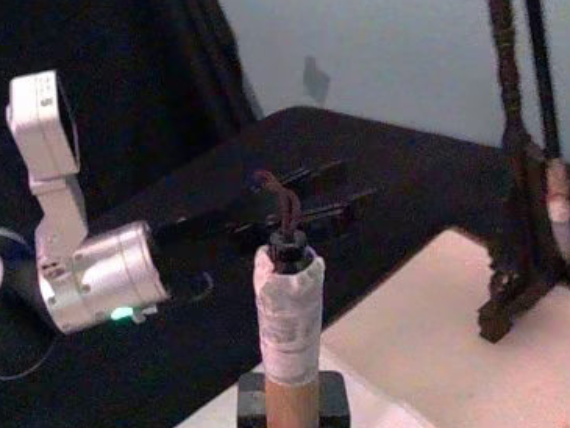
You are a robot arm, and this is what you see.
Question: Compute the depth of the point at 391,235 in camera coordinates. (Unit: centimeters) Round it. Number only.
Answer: 58

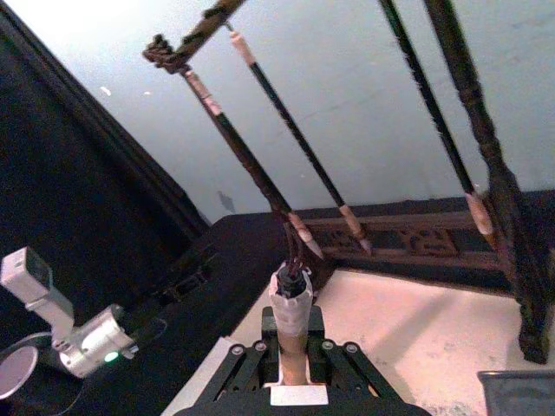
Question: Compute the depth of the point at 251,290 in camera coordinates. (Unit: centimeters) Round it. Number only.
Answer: 57

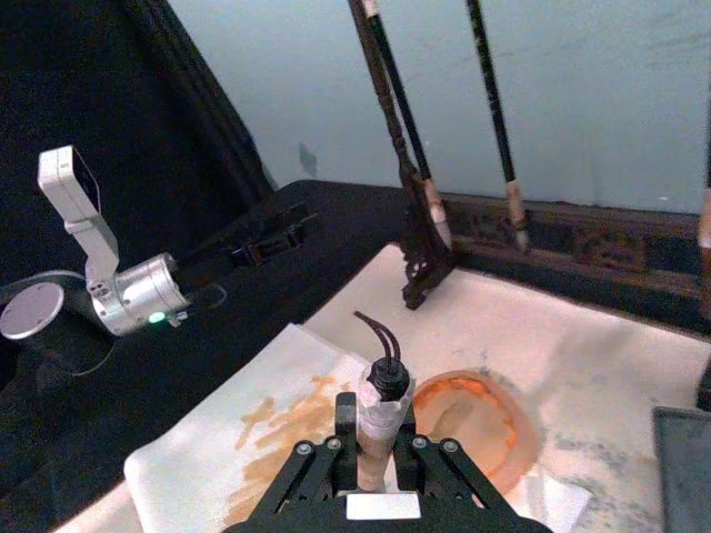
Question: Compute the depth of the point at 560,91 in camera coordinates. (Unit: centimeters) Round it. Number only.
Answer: 44

